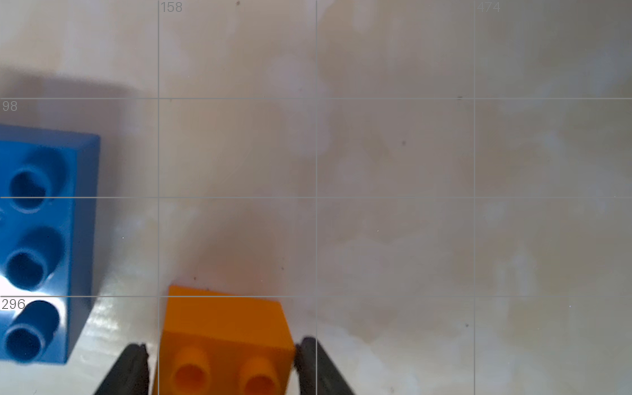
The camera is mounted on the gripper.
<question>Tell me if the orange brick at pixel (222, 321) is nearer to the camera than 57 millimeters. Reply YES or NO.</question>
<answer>NO</answer>
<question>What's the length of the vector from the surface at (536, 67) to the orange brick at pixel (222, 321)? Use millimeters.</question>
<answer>108</answer>
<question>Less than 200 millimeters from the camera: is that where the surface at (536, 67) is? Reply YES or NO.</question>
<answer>YES</answer>
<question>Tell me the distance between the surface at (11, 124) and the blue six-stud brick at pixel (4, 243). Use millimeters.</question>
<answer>30</answer>
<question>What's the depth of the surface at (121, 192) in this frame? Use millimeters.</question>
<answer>95</answer>
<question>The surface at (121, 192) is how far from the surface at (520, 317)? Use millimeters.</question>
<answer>126</answer>
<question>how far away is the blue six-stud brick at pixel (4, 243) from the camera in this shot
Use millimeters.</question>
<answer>73</answer>
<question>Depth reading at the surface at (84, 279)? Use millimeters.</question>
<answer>91</answer>
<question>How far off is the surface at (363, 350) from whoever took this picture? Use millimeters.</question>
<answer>128</answer>
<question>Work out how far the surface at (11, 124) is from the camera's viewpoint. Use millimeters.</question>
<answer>82</answer>
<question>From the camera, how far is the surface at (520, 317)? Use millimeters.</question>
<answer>141</answer>
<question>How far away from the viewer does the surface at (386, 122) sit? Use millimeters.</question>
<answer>113</answer>
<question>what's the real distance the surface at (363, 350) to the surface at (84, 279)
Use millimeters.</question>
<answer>85</answer>
